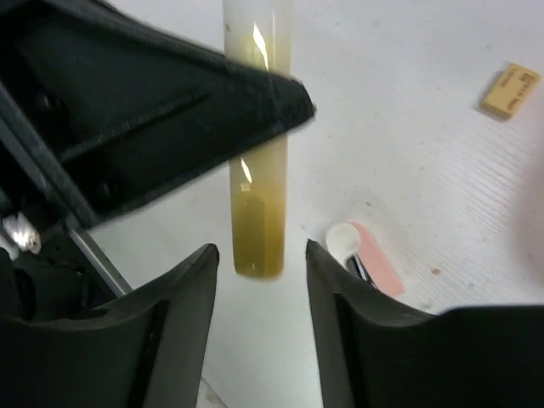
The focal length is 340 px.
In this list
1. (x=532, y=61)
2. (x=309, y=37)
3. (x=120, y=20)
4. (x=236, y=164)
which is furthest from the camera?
(x=309, y=37)

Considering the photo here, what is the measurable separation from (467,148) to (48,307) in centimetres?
38.3

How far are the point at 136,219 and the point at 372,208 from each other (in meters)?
0.239

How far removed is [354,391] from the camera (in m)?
0.067

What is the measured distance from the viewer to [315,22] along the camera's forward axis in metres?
0.301

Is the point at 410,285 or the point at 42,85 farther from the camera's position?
the point at 410,285

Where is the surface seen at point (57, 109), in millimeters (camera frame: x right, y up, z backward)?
(-66, 30, -101)

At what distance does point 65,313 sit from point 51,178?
0.289 m

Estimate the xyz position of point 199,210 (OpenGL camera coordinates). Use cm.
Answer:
(-7.2, -0.4, -32.6)

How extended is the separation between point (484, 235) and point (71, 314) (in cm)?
37.5

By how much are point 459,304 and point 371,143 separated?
0.453ft

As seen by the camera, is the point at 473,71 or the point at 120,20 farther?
the point at 473,71

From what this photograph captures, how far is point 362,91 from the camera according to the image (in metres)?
0.280

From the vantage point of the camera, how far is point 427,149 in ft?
0.844

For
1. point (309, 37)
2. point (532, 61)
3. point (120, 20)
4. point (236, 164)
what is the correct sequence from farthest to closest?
point (309, 37) → point (532, 61) → point (236, 164) → point (120, 20)

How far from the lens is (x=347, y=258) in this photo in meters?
0.246

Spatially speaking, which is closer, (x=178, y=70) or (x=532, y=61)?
(x=178, y=70)

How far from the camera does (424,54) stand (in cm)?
26.5

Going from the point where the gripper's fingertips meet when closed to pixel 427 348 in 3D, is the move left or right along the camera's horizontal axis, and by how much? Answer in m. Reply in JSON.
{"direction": "right", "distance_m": 0.024}

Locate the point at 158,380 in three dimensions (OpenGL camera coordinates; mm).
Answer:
(-26, -39, -74)

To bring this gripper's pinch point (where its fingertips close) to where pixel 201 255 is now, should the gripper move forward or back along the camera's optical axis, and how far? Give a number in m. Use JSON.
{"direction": "back", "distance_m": 0.026}

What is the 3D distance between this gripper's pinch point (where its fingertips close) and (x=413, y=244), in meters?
0.153

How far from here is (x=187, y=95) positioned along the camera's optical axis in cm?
10.7

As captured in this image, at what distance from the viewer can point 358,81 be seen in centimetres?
28.2

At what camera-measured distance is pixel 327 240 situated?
25.2cm

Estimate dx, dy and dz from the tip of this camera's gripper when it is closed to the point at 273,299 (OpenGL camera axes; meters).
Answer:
(0.005, -0.061, -0.141)

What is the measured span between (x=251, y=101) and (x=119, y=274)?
309 mm
